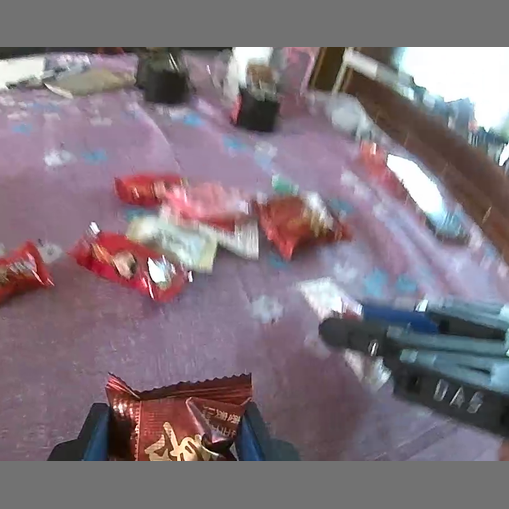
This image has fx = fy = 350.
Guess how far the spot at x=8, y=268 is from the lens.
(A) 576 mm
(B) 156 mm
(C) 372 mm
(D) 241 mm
B
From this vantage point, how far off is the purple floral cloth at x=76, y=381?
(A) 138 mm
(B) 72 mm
A
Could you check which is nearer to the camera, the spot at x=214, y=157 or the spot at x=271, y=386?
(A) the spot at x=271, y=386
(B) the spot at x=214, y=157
A
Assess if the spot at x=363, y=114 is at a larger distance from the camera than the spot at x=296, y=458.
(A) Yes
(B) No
A
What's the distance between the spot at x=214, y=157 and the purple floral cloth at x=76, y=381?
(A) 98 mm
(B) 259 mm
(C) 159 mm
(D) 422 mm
B
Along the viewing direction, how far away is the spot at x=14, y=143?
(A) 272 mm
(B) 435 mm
A
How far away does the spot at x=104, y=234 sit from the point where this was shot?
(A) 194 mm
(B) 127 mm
A
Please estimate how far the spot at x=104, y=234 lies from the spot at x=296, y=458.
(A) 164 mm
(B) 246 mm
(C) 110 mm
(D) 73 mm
A
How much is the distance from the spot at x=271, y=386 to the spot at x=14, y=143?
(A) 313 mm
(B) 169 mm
A
